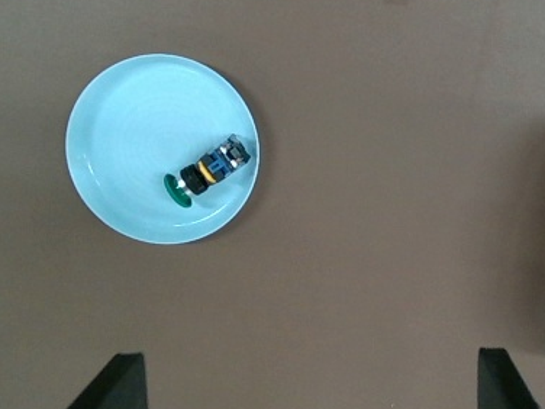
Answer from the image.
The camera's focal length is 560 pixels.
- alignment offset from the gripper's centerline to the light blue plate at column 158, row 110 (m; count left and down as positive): (0.177, -0.064)
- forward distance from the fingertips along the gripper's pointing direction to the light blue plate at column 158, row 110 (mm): 387
